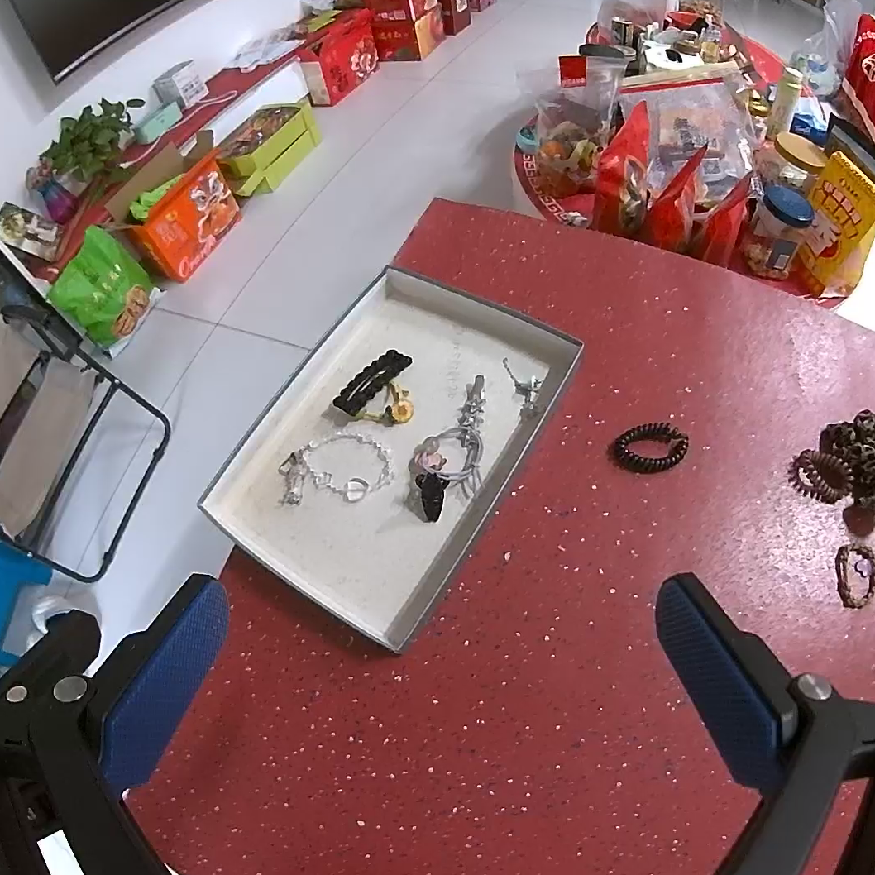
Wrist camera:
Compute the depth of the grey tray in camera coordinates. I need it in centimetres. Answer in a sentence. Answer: From the lens, the grey tray is about 43.0 centimeters away.
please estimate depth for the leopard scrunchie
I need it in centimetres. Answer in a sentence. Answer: From the lens, the leopard scrunchie is about 33.3 centimeters away.
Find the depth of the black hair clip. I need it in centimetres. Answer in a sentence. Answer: Relative to the camera, the black hair clip sits at a depth of 44.1 centimeters.
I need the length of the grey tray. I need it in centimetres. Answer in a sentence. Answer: The estimated length of the grey tray is 30.3 centimeters.
